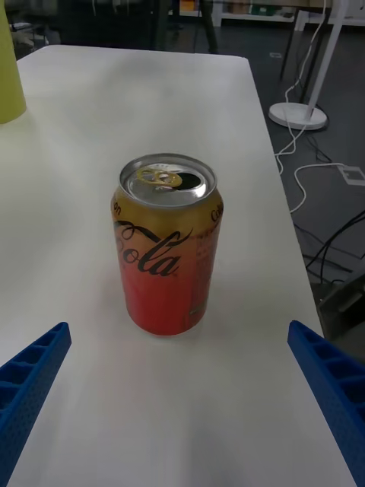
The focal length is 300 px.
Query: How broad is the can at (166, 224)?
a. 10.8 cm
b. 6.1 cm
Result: b.
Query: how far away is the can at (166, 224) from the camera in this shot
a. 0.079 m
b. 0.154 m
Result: b.
